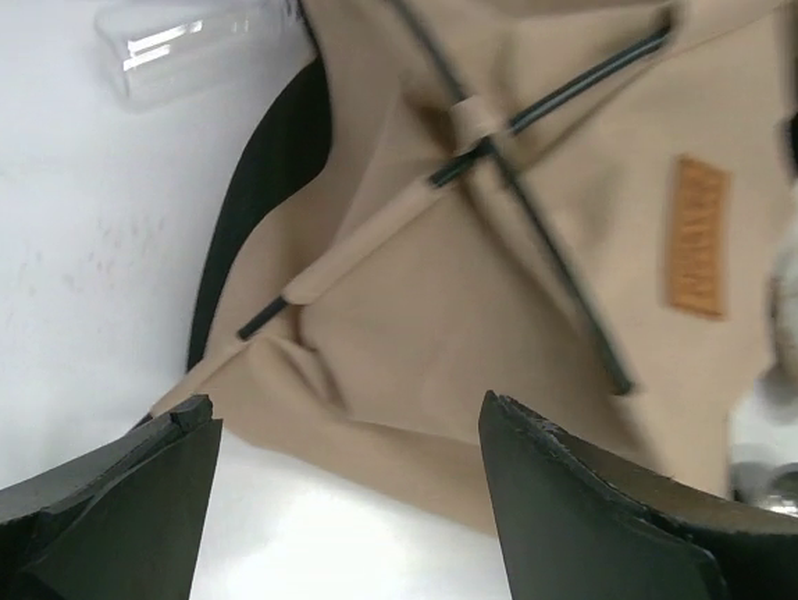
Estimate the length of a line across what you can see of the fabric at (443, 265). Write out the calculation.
Real span ≈ 24.4 cm
Edges: (234, 265), (770, 265)
Apparent span = 770 − 234 = 536 px
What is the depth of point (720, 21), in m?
0.20
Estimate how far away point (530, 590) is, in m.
0.11
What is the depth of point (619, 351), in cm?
17.7
